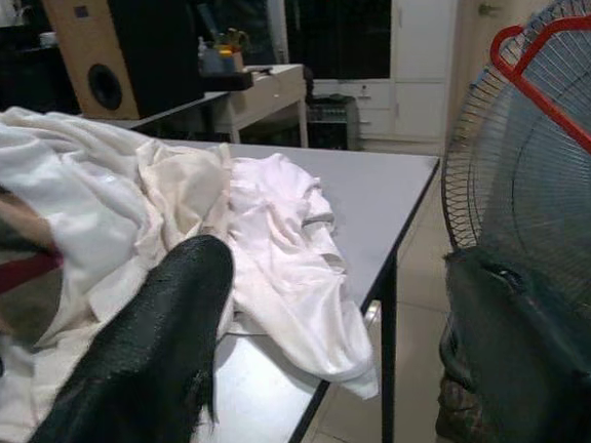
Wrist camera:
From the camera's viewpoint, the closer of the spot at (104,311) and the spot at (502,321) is the spot at (502,321).
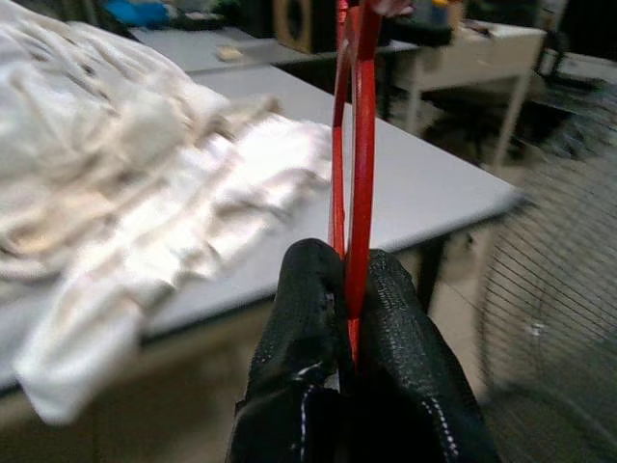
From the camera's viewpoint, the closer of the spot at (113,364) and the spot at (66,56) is the spot at (113,364).
